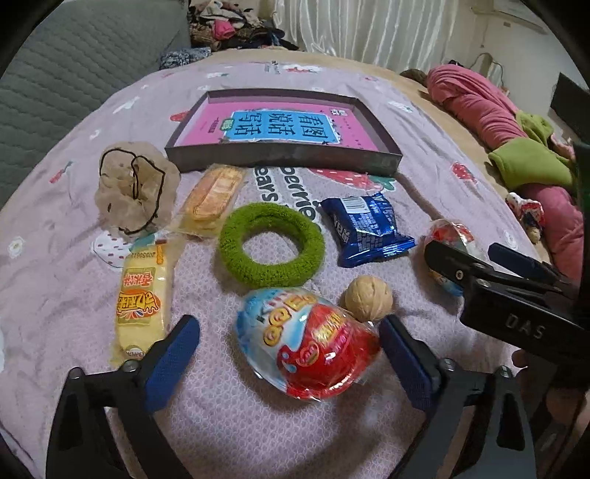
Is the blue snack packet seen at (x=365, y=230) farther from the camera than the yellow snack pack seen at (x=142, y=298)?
yes
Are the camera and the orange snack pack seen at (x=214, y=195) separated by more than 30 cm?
no
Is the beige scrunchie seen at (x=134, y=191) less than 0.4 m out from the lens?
yes
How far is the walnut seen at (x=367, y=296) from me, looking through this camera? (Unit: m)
0.135 m
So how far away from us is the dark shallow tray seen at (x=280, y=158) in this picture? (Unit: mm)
253 mm
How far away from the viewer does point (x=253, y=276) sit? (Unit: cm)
14.2 cm
